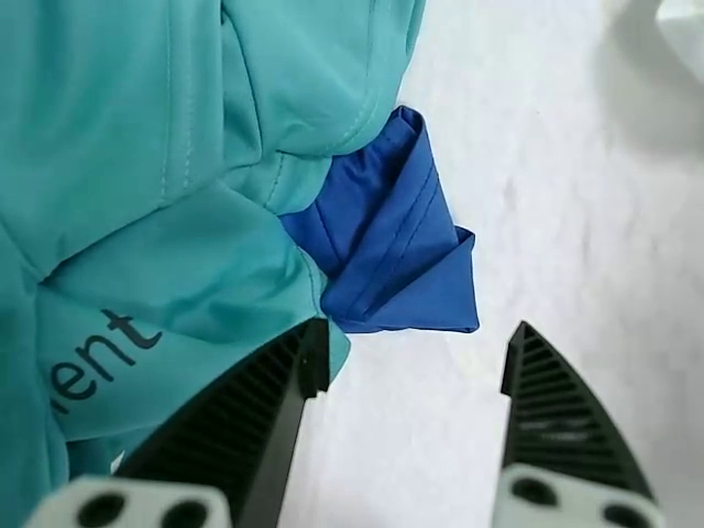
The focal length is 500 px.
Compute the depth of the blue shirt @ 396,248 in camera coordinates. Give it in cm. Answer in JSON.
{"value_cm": 19.2}
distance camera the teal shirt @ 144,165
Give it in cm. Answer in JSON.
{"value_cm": 13.3}
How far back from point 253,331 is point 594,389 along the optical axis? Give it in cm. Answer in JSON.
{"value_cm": 7.6}
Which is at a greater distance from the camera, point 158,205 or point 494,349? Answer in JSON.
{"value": "point 494,349"}
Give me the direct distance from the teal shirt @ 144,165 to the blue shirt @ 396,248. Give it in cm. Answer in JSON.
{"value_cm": 9.6}
